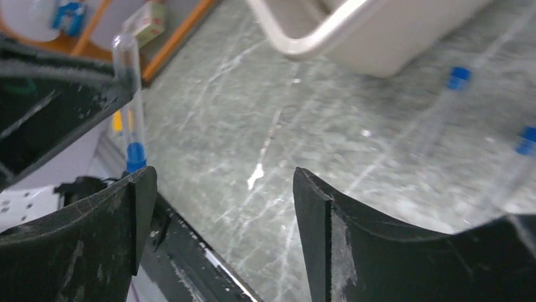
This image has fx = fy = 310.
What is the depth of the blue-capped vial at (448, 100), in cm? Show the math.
Real size ≈ 8.1 cm
Edges: (416, 156), (466, 69)
Size in the image = √((466 - 416)² + (156 - 69)²) = 100 px
Distance from the camera = focal length · real size / size in the image = 310 · 8.1 / 100 = 25.1 cm
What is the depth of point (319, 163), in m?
0.342
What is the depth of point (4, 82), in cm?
15.4
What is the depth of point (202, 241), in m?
0.461
